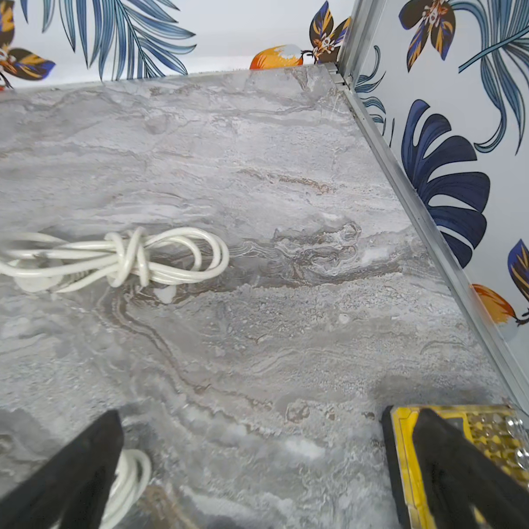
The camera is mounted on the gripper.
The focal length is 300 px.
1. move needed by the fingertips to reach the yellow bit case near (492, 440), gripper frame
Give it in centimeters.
17.1 cm right; 13.3 cm down; 8.7 cm forward
